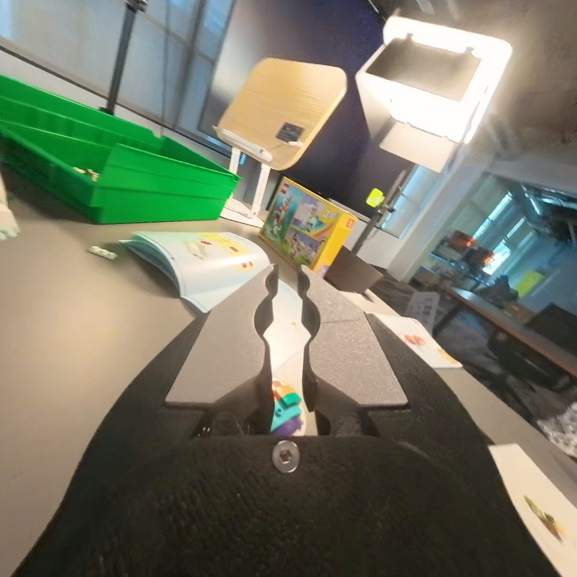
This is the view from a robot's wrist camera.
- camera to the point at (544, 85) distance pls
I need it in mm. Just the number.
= 2897
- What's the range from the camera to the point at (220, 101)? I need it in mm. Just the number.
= 1291
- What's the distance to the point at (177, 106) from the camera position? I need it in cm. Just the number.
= 233.9
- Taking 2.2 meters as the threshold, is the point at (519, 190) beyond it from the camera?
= yes
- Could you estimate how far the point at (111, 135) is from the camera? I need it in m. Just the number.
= 0.437
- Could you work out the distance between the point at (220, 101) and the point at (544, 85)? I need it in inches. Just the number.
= 159.3
